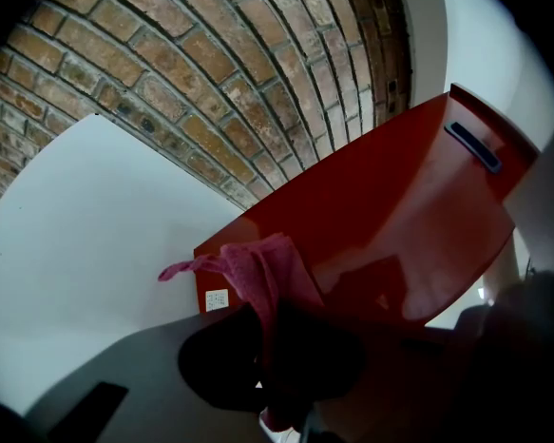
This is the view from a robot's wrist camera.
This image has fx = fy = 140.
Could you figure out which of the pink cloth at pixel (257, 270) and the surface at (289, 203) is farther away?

For the pink cloth at pixel (257, 270) versus the surface at (289, 203), the deeper object is the surface at (289, 203).

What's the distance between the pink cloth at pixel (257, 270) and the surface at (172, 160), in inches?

Between the pink cloth at pixel (257, 270) and the surface at (172, 160), the distance is 13.6 in.

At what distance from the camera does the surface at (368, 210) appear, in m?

In camera coordinates, the surface at (368, 210) has a depth of 0.114 m.

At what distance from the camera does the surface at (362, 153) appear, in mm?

The estimated depth of the surface at (362, 153) from the camera is 137 mm.

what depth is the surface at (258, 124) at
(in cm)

The surface at (258, 124) is at a depth of 29.7 cm.

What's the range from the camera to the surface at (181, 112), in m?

Seen from the camera, the surface at (181, 112) lies at a depth of 0.214 m.

